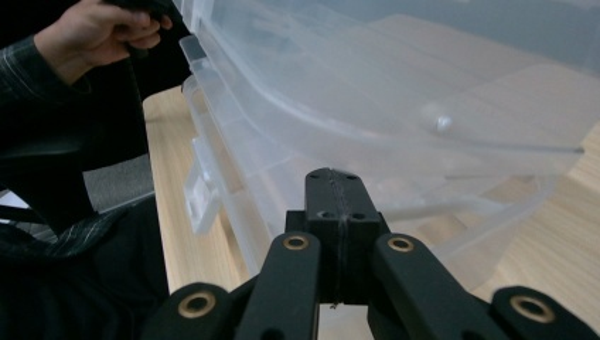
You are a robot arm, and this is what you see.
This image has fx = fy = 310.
The spot at (40, 199) — depth in cm?
=> 46.8 centimetres or so.
Tell which is farther away: the spot at (34, 61) or the spot at (395, 305).
=> The spot at (34, 61) is further.
What's the depth of the spot at (443, 235) in this frame in cm?
=> It's roughly 26.7 centimetres from the lens.
Tell me if the spot at (307, 221) is beyond 3.4 centimetres from the camera. Write 1 for yes and 0 for no.
=> 1
I want to know how far the spot at (351, 217) is from the spot at (40, 199). (Unit: cm)
=> approx 56.6 centimetres
Depth to the spot at (351, 217), please. (Unit: cm)
=> Somewhere near 8.1 centimetres.
depth from camera for the spot at (170, 220)
(Unit: cm)
=> The spot at (170, 220) sits about 33.4 centimetres away.
